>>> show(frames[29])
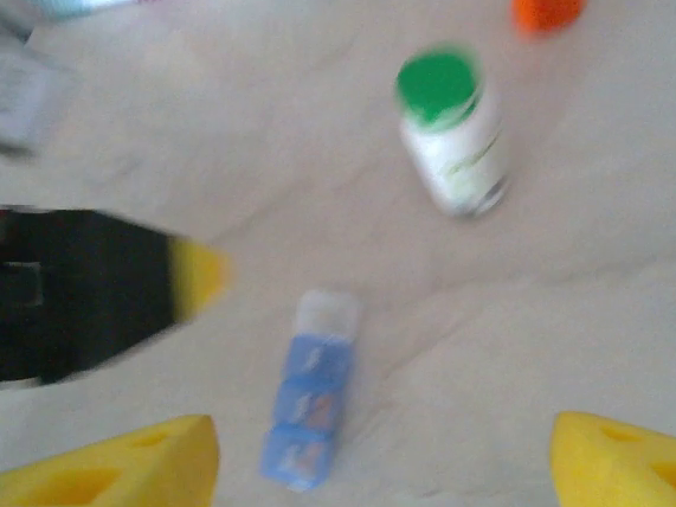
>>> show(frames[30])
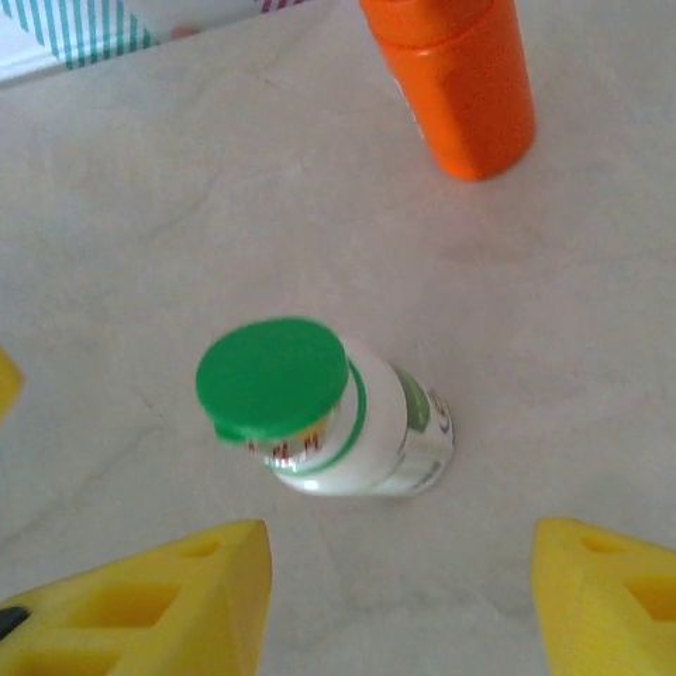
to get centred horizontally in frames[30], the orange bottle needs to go left.
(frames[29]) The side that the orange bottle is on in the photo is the right.
